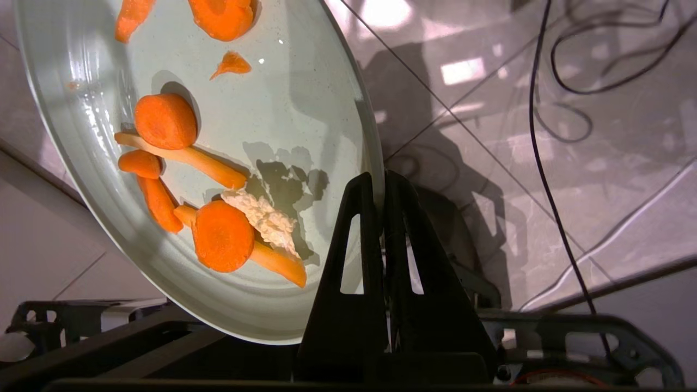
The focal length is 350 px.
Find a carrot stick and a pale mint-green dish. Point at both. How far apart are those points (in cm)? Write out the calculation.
Carrot stick: pixel (228, 177), depth ~ 16.9 cm
Pale mint-green dish: pixel (284, 115), depth ~ 14.5 cm
Gap across the image ~ 3.9 cm
Depth gap = 16.9 - 14.5 = 2.4 cm
Total distance = sqrt(gap across the image**2 + depth gap**2) = sqrt(3.9**2 + 2.4**2) = 4.6 cm
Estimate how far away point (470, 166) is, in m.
0.646
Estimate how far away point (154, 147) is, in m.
0.177
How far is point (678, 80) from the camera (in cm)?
47.9
